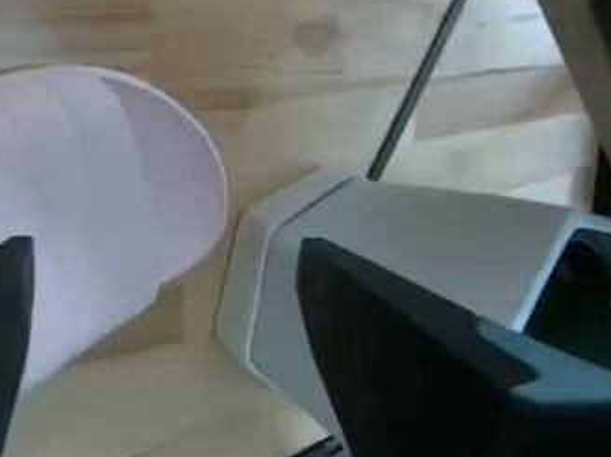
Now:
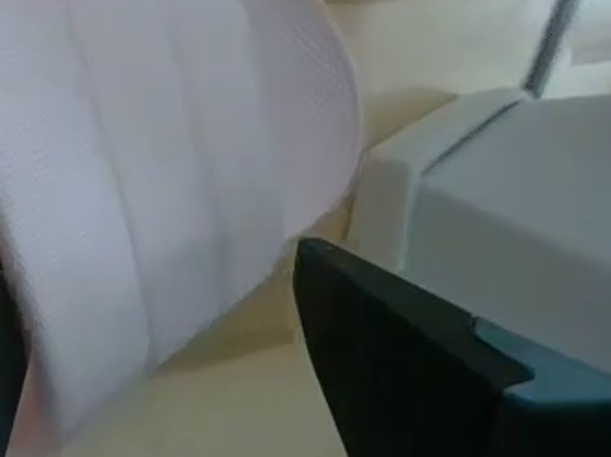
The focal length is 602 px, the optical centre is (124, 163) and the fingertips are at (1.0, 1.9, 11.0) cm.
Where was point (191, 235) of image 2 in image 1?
[92, 289]
